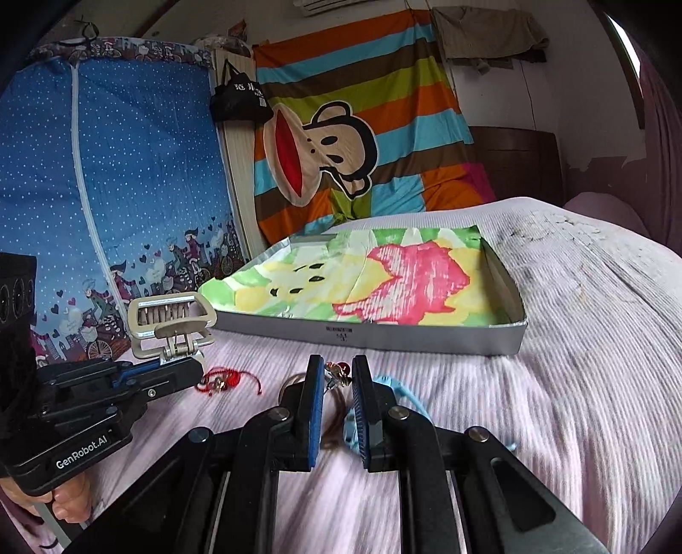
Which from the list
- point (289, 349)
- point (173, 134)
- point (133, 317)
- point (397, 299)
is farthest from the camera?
point (173, 134)

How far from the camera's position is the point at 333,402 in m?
0.195

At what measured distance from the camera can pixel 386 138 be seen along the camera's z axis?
1.300m

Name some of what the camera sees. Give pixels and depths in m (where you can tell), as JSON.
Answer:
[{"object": "blue dotted wardrobe cover", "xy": [128, 171], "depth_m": 0.629}, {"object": "red bead", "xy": [345, 367]}, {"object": "tray", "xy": [384, 337], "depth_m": 0.216}, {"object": "striped monkey cloth", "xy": [341, 128], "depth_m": 1.347}]

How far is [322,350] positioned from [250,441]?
0.178 metres

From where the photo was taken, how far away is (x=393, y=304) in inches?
11.37

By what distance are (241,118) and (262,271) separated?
121.1 centimetres

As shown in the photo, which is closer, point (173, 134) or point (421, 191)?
point (173, 134)

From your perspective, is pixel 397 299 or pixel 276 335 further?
pixel 397 299

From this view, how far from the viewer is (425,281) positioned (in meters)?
0.328

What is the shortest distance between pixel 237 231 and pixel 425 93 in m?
1.363

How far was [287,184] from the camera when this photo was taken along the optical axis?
133.4 centimetres

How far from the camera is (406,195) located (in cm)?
121.3

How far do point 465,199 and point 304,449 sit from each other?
132.5 cm

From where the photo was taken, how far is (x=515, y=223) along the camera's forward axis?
0.376 m

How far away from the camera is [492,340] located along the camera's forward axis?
0.185m

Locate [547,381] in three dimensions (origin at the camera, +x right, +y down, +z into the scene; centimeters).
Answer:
(15.9, 6.4, 14.3)

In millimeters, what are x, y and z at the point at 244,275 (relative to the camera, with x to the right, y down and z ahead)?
(-137, -32, 374)
